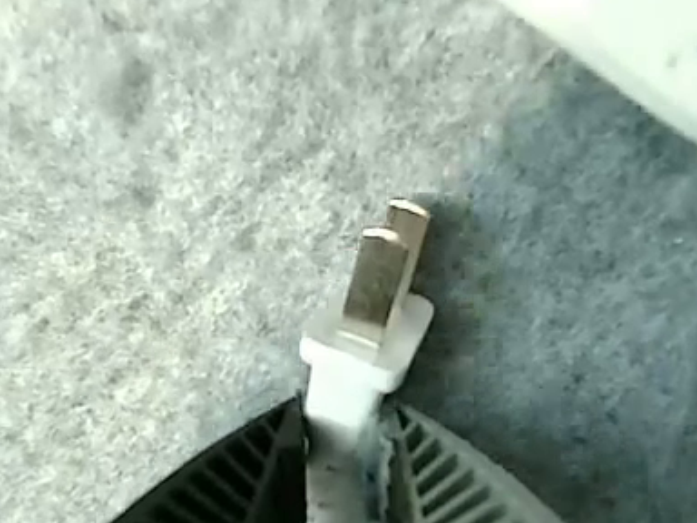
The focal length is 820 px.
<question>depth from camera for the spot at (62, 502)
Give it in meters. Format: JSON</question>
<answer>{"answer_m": 0.139}</answer>
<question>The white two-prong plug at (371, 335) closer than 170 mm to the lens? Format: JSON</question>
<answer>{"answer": true}</answer>
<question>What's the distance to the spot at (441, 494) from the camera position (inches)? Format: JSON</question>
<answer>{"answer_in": 4.1}</answer>
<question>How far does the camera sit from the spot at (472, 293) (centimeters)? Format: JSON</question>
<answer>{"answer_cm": 12.2}</answer>
